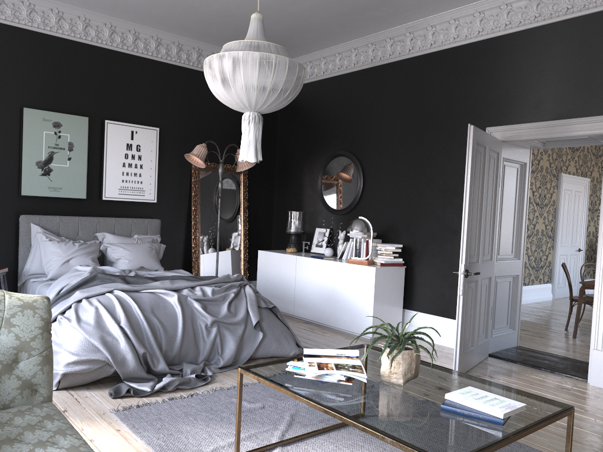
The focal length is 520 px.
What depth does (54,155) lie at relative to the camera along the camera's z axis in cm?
650

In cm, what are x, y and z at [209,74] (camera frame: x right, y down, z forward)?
(-68, -120, 386)

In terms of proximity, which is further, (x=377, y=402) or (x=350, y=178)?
(x=350, y=178)

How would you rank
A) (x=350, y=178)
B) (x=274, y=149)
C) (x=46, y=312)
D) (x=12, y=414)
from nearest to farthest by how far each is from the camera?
(x=12, y=414) → (x=46, y=312) → (x=350, y=178) → (x=274, y=149)

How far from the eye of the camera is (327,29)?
6.84 m

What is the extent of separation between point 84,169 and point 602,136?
5959mm

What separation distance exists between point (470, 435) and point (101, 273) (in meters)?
3.83

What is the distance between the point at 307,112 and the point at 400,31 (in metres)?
2.03

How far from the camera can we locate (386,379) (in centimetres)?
288

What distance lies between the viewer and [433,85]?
635cm

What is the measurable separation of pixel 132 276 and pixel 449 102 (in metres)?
4.09

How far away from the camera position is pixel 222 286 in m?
5.27

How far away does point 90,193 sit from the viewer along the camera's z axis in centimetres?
687

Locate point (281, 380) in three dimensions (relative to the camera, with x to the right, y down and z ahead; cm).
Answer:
(-11, 78, 283)

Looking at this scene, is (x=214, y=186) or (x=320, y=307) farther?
(x=214, y=186)

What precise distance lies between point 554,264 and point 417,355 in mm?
8739

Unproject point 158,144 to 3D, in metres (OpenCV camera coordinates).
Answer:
(-2.01, -1.30, 7.37)

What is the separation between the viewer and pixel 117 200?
23.1ft

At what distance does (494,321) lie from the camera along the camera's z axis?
594 cm

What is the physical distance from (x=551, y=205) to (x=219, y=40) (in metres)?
7.05

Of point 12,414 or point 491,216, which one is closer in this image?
point 12,414

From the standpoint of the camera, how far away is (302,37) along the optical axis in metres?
7.24

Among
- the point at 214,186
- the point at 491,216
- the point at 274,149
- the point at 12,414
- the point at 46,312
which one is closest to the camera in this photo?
the point at 12,414
